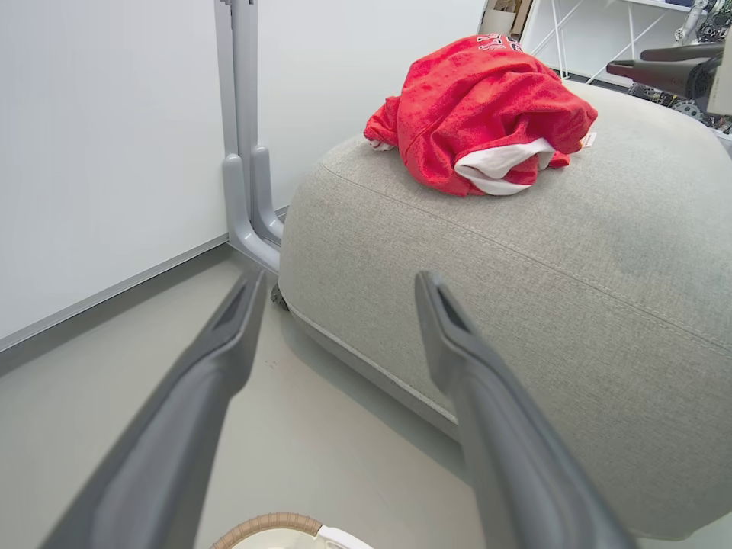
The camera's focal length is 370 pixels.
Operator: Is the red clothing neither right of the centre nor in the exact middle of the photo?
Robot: no
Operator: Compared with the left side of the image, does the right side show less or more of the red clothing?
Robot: more
